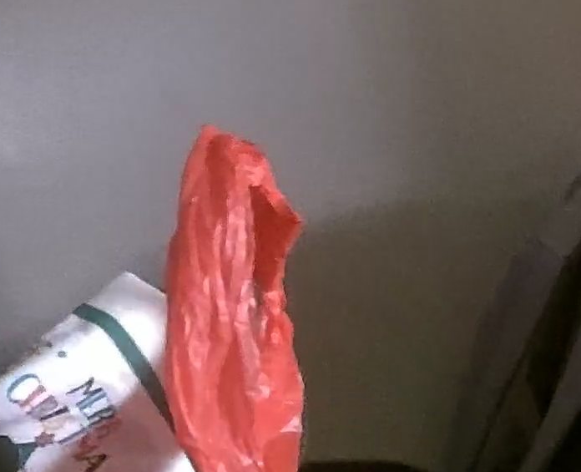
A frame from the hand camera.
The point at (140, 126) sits 22.7 inches from the camera.
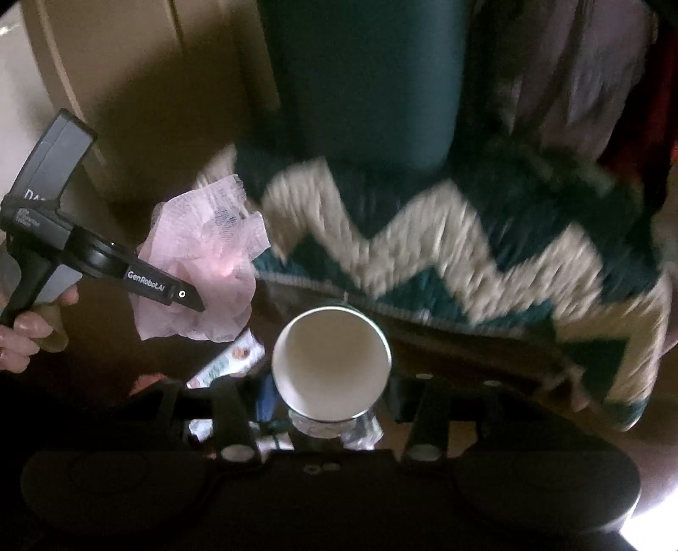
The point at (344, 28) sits 7.8 inches from the camera.
